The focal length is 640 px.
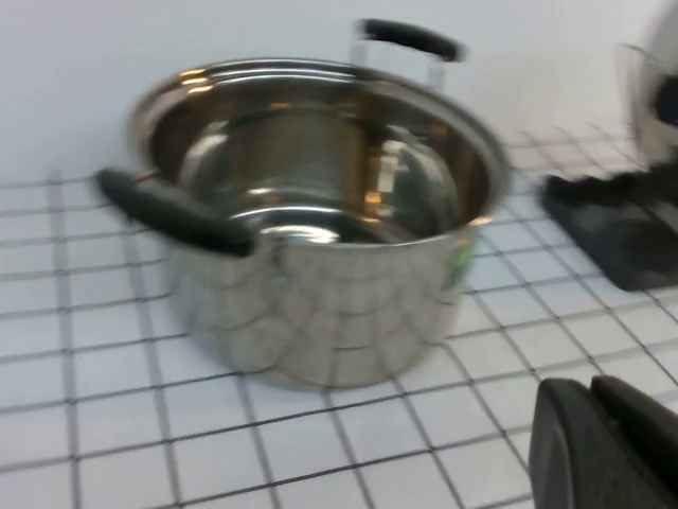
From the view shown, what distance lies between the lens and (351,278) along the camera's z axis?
0.335m

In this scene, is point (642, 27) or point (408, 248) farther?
point (642, 27)

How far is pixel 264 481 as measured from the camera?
355mm

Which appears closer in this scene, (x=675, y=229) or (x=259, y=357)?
(x=259, y=357)

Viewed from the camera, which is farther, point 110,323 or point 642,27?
point 642,27

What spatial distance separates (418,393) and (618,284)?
218mm

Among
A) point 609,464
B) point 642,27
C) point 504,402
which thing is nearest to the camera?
point 609,464

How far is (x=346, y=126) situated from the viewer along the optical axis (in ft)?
1.674

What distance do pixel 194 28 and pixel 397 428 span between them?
0.360 m

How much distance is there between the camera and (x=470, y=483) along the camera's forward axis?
36.6cm

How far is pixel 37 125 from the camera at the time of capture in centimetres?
53.8

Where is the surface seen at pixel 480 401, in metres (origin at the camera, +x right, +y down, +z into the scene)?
(0.094, 0.089, 0.414)

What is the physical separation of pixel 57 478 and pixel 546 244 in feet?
1.381

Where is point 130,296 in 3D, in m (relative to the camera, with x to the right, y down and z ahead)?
(-0.147, 0.024, 0.461)

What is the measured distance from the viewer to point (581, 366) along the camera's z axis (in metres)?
0.448

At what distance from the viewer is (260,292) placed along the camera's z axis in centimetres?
35.0

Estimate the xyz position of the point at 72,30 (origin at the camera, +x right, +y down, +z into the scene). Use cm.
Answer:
(-20.2, -18.0, 49.8)

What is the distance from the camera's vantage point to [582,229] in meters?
0.568

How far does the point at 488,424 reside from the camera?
0.400 m

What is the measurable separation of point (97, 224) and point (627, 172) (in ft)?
1.619

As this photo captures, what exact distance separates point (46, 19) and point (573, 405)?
507 mm

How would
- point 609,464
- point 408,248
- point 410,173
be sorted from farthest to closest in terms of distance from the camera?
point 410,173, point 408,248, point 609,464

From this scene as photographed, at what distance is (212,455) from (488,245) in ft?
0.998
